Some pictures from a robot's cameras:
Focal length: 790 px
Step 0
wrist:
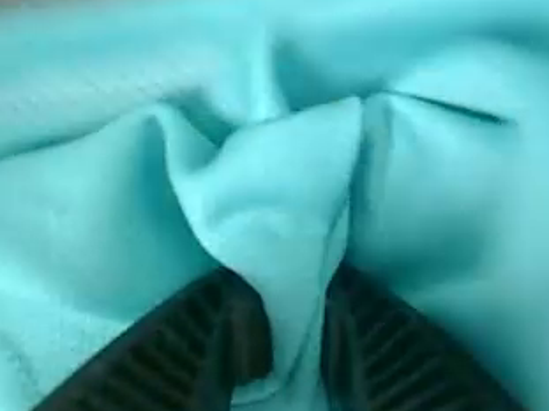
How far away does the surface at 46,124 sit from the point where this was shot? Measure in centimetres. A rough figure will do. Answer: approx. 12 centimeters
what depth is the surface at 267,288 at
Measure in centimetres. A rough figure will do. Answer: approx. 12 centimeters
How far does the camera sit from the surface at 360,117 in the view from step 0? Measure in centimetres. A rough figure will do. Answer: approx. 11 centimeters
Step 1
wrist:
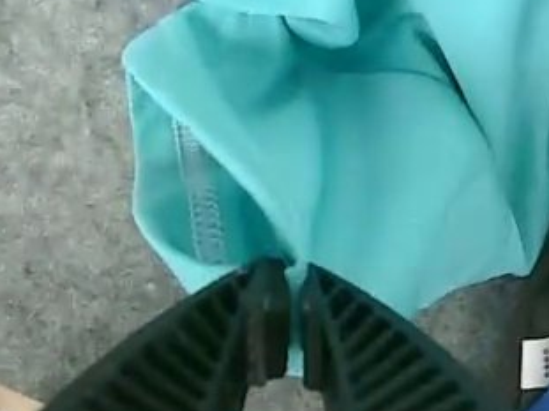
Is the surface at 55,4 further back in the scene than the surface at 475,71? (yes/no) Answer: yes
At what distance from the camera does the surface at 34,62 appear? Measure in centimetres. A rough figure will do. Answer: approx. 21 centimeters
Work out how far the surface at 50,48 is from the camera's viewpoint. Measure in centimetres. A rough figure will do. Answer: approx. 21 centimeters
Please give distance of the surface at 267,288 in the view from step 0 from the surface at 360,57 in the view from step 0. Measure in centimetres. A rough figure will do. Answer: approx. 4 centimeters
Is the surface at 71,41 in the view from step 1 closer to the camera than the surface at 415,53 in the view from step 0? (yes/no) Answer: no
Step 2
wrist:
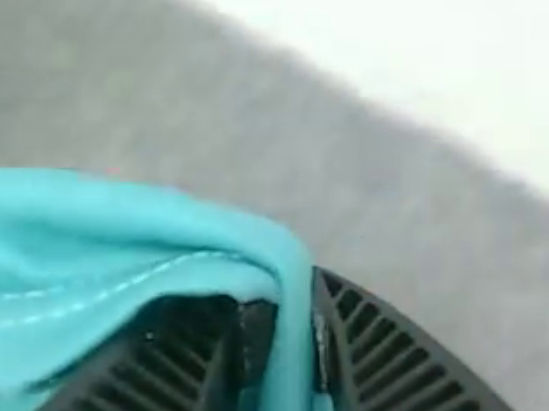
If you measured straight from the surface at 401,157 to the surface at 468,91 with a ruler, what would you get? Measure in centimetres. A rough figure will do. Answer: approx. 5 centimeters
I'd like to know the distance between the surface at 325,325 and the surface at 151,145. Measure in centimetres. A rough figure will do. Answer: approx. 23 centimeters
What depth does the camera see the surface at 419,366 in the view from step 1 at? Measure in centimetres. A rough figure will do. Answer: approx. 11 centimeters
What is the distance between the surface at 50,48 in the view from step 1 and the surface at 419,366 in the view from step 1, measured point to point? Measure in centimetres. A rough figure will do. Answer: approx. 15 centimeters
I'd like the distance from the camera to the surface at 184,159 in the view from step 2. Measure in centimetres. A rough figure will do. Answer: approx. 35 centimeters
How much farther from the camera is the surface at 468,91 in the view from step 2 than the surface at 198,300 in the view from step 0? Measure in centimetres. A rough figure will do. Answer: 27 centimeters
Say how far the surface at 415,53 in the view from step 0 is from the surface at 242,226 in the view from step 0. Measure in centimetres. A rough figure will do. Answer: approx. 3 centimeters
